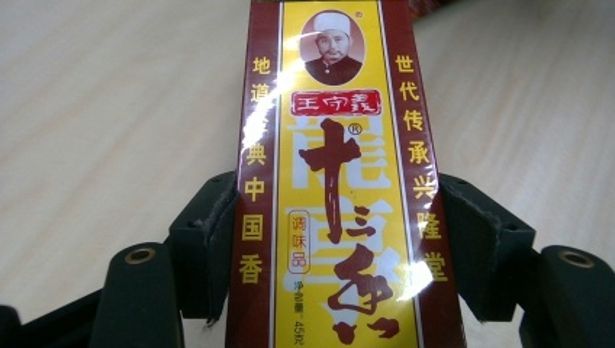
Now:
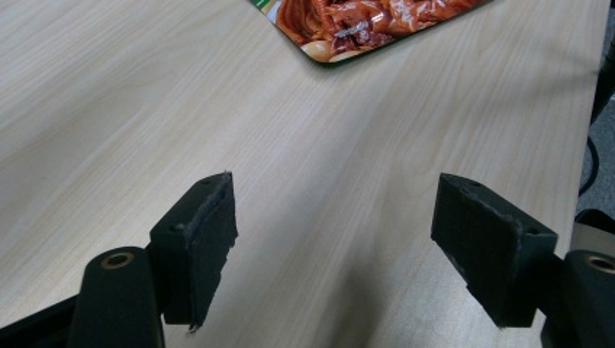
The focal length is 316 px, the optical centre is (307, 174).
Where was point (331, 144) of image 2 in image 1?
hidden
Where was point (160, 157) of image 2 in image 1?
[182, 141]
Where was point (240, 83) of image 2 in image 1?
hidden
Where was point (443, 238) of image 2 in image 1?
on the gripper
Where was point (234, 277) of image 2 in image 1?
hidden
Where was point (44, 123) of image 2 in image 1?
[56, 102]
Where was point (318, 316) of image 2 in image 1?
hidden
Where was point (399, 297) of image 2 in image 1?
hidden
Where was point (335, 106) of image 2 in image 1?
hidden
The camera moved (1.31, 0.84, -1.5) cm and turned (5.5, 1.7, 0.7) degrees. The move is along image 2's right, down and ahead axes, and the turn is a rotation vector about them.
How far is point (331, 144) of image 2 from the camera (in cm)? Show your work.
In image 1: hidden, so can't triangulate
Depth by eye ≈ 16.9 cm
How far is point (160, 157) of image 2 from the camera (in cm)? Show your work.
In image 1: (182, 141)
Lens distortion: small
Corrected for the turn = (182, 141) rotated by (-5.5, -1.7, -0.7) degrees = (171, 173)
Disparity in y = 173 - 157 = 16 px
Pixels from centre = 173 - 174 = -1 px
Depth = (focal length · move down - pixels from centre · move ahead) / disparity = (316 · 0.84 - (-1) · (-1.5)) / 16 = (265.44 - 1.5) / 16 = 263.94 / 16 = 16.5 cm
